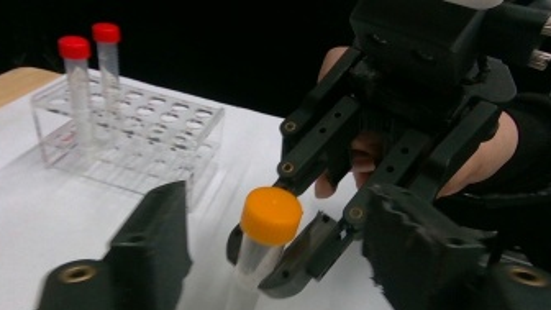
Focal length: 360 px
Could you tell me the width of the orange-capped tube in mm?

17 mm

